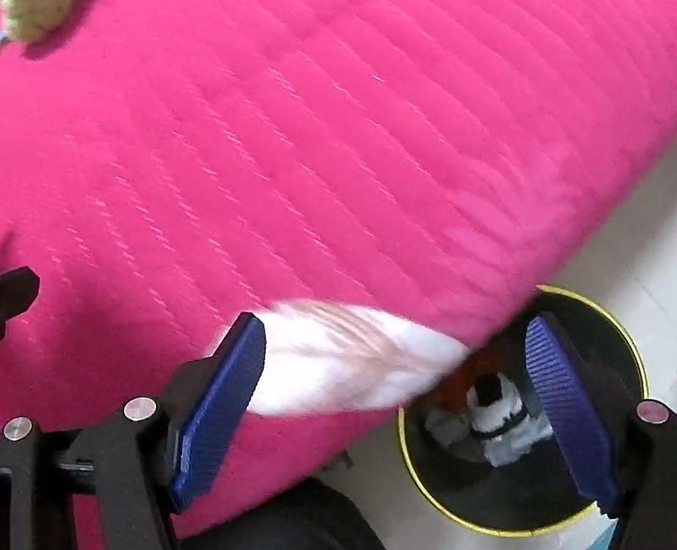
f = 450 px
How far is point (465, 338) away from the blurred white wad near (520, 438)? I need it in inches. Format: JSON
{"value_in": 16.1}

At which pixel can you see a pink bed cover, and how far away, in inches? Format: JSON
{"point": [333, 93], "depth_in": 7.4}

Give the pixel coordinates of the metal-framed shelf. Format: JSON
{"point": null}

